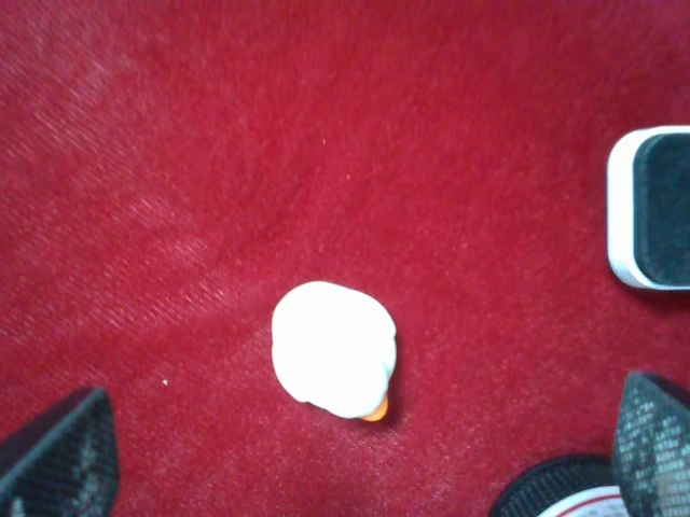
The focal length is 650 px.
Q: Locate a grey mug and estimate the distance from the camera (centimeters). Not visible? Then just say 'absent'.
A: absent
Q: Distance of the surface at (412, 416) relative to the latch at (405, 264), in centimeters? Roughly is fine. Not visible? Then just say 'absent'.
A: absent
